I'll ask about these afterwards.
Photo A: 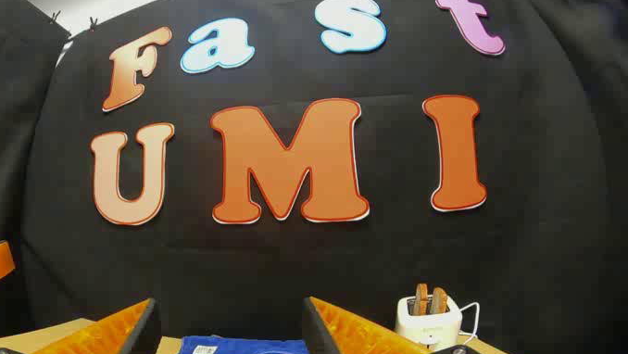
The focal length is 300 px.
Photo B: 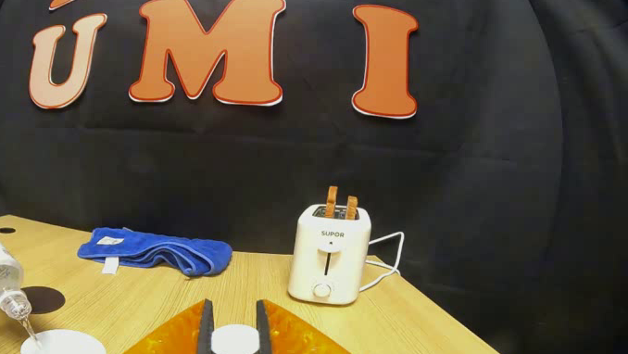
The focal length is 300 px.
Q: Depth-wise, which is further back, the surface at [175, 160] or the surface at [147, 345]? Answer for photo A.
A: The farther one is the surface at [175, 160].
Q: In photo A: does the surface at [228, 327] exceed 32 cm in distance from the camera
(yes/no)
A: yes
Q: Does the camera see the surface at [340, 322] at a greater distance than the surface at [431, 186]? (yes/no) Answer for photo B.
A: no
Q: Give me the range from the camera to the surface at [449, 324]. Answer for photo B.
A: Approximately 38.3 cm.
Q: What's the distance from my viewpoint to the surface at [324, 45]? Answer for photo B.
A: It's about 58.7 cm away.
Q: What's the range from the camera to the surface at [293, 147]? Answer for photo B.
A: The camera is 62.3 cm from the surface at [293, 147].
